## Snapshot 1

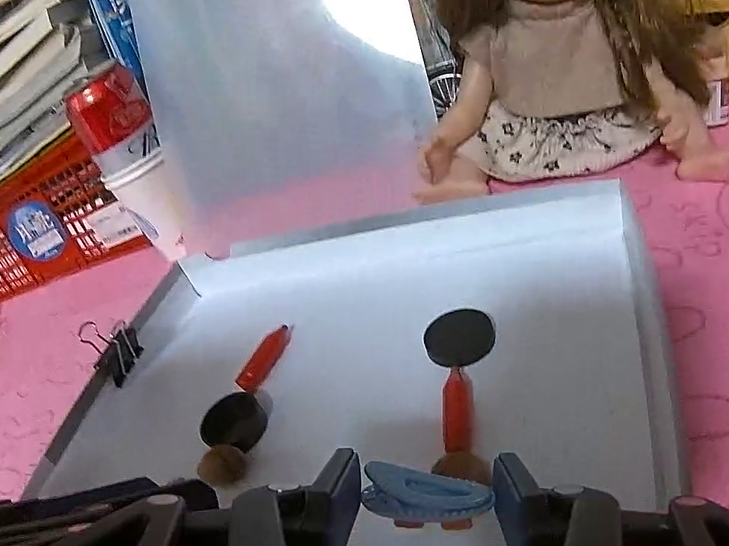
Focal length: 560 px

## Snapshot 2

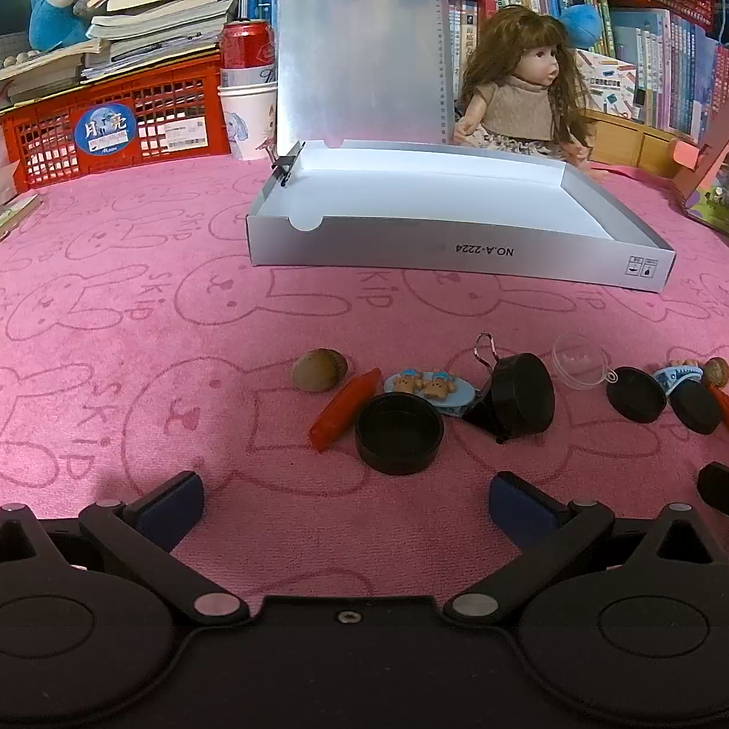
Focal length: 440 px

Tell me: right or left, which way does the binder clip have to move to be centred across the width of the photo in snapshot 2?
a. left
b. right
a.
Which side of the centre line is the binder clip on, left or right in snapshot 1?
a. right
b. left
b.
